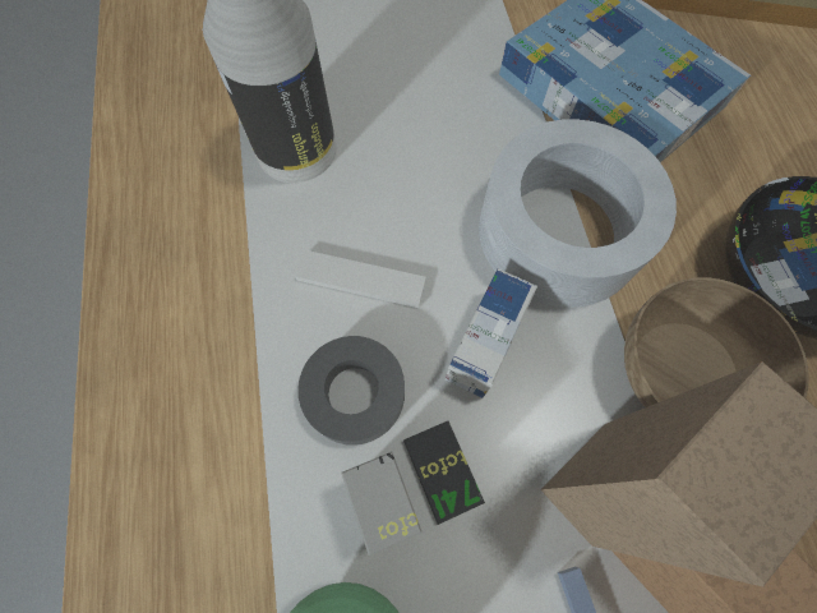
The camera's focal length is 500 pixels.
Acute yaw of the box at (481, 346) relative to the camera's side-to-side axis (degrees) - 63°
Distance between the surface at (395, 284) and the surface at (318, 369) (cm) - 7.7 centimeters
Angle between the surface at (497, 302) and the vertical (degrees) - 90°
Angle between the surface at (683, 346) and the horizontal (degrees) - 0°
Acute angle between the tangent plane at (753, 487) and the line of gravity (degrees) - 90°
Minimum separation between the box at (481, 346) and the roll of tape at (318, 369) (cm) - 2.6 centimeters
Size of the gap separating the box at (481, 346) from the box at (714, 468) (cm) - 6.0 centimeters
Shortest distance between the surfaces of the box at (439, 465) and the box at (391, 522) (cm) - 0.9 centimeters
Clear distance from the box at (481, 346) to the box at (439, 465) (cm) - 2.2 centimeters
